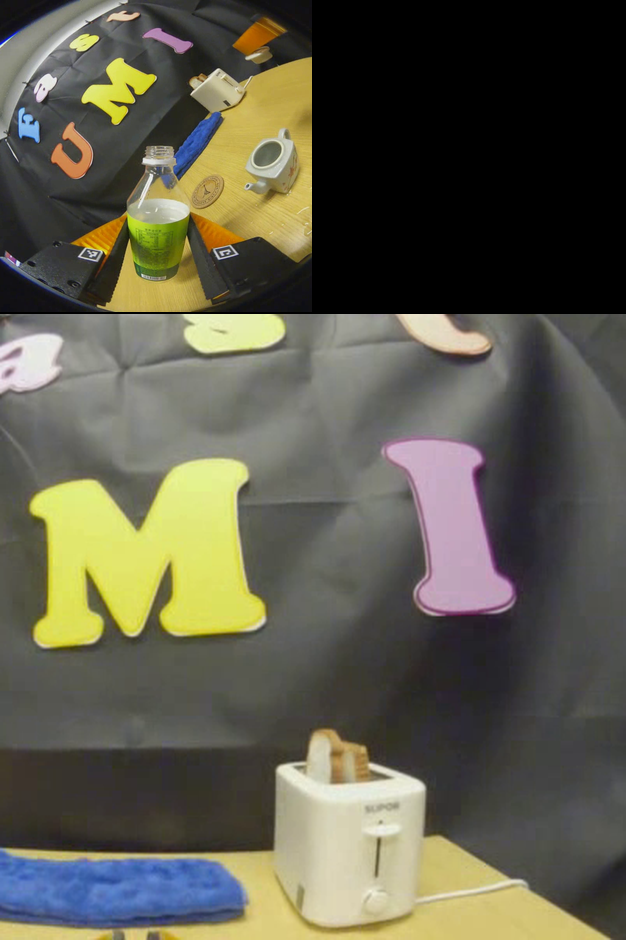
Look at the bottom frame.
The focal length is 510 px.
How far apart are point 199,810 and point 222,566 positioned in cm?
37.7

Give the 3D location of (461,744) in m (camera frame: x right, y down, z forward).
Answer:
(0.210, 0.166, 0.648)

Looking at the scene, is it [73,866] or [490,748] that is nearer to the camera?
[73,866]

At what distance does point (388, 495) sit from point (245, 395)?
318 mm

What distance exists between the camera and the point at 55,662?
636 millimetres

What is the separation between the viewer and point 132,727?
61.8cm

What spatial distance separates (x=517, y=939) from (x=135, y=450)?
2.883ft

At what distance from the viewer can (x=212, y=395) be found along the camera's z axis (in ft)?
2.54

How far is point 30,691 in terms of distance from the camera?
2.033 feet

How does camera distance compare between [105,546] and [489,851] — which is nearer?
[489,851]

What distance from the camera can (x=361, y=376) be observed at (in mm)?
773

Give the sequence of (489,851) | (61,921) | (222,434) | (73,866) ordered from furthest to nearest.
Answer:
(222,434), (489,851), (73,866), (61,921)

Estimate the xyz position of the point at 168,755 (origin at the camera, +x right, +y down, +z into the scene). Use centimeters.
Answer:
(-18.4, 18.9, 60.9)

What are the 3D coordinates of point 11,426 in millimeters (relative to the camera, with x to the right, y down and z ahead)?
(-510, -461, 755)

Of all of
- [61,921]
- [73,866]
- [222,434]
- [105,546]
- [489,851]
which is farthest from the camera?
[222,434]

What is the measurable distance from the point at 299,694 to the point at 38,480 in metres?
0.58

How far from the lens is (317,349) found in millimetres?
804

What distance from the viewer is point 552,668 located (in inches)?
25.24

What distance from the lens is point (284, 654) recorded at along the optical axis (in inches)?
25.71

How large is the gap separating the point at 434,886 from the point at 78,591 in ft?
2.12

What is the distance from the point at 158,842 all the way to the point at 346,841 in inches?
13.20

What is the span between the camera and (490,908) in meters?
0.42
